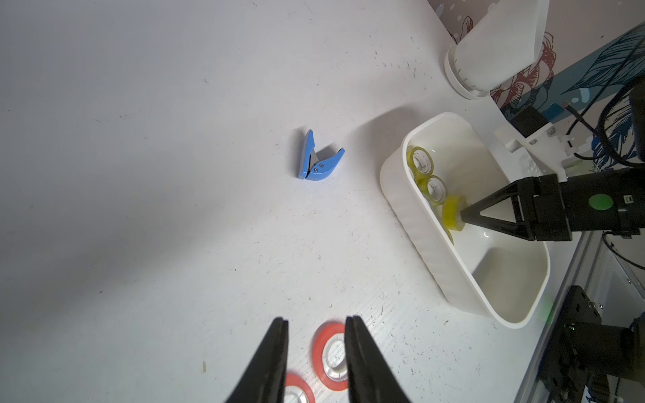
left or right for the red tape roll near (337, 328)
Options: right | left
-> right
fingers to the blue clip near (316, 170) how far
Options: 0.19 m | 0.09 m | 0.81 m | 0.39 m
-> 0.19 m
In the eye-in-hand camera, how far vertically is the red tape roll near (337, 328) from the gripper's approach line?
Options: down: 0.14 m | up: 0.14 m
-> down: 0.14 m
How far forward of the tool tip is the red tape roll near (337, 328), along the tool axis?
Options: 0.09 m | 0.07 m
-> 0.09 m
